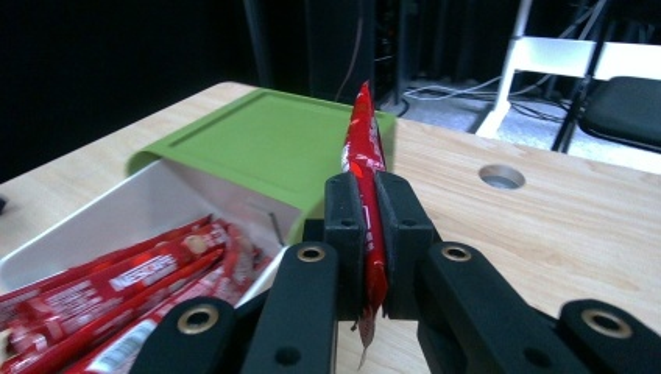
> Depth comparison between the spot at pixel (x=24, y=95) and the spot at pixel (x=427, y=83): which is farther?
The spot at pixel (x=427, y=83)
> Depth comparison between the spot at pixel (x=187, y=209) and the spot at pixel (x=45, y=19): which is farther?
The spot at pixel (x=45, y=19)
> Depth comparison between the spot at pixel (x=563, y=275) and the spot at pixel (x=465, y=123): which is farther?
The spot at pixel (x=465, y=123)
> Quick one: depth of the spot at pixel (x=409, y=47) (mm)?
1822 mm
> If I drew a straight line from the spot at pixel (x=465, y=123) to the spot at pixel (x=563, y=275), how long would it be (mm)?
1553 mm
